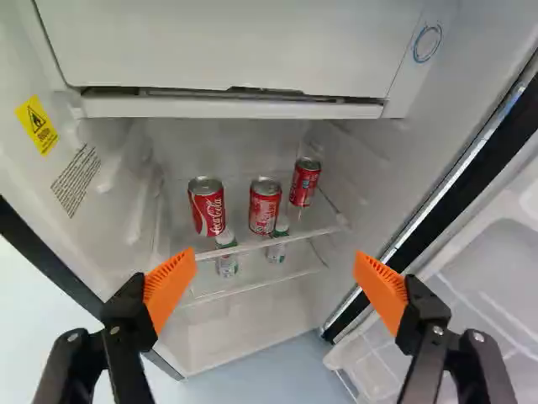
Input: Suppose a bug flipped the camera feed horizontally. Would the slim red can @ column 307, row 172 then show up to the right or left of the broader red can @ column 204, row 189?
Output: left
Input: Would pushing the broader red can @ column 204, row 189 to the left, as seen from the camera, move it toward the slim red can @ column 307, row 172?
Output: no
